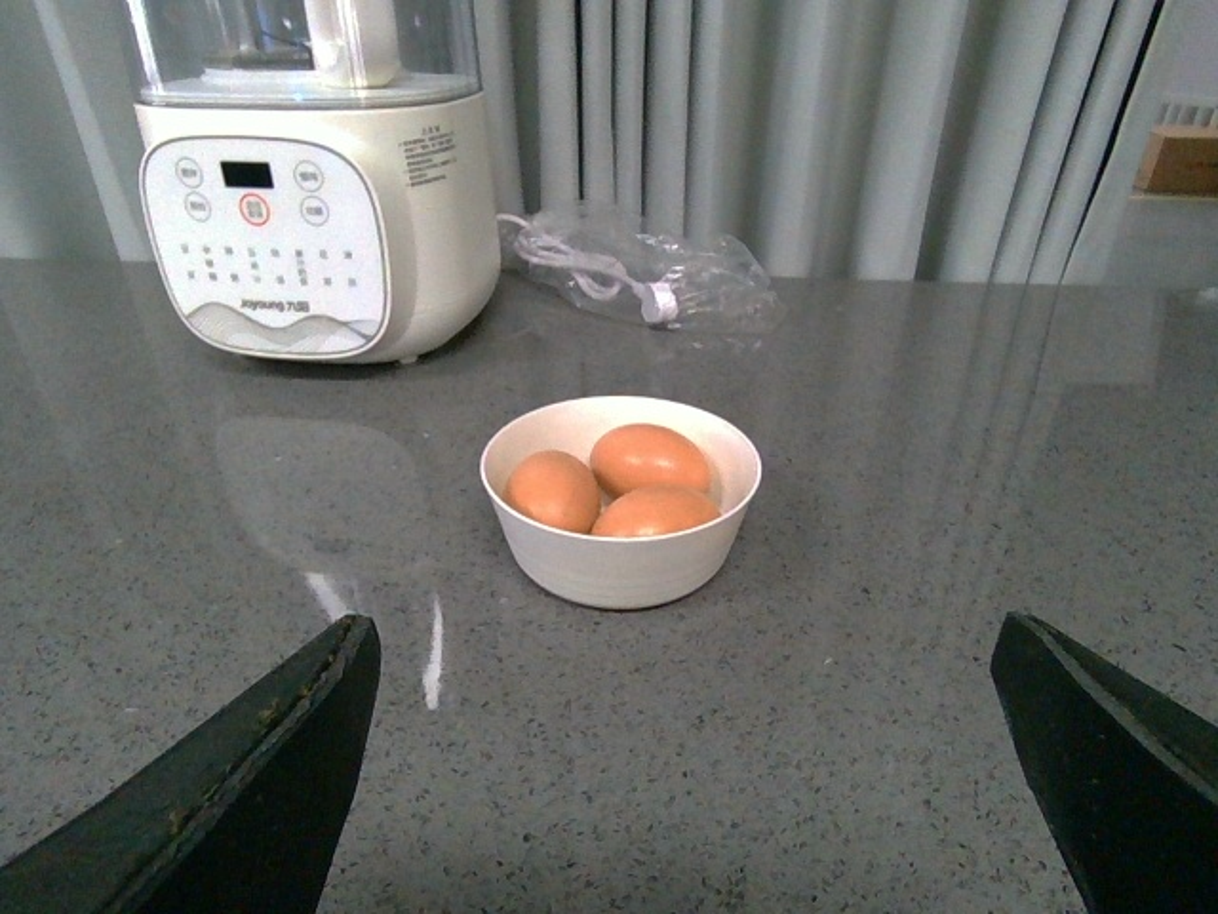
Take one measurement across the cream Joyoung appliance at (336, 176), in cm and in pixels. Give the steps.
Real size ≈ 21.5 cm
Opposite edges: (142, 189), (489, 166)
Apparent size = √((489 - 142)² + (189 - 166)²) = 348 px
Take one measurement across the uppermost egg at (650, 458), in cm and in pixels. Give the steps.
Real size ≈ 5.3 cm
Opposite edges: (590, 461), (704, 456)
Apparent size = √((704 - 590)² + (461 - 456)²) = 114 px
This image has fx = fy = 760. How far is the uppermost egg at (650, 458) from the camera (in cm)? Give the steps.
Depth = focal length · real size / apparent size = 760 · 5.3 / 114 = 35.3 cm
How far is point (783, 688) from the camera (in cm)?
27.8
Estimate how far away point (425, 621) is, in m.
0.308
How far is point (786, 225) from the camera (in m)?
0.711
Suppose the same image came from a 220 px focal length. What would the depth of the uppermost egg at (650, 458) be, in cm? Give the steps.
Depth = focal length · real size / apparent size = 220 · 5.3 / 114 = 10.2 cm
